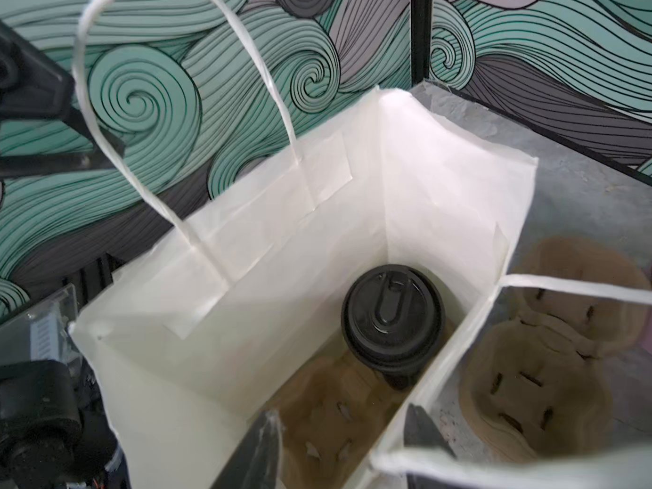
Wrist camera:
| fingertip plane to the bag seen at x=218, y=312 | 0.11 metres. |
| the bag side-to-side offset relative to the gripper | 0.08 metres to the left. |
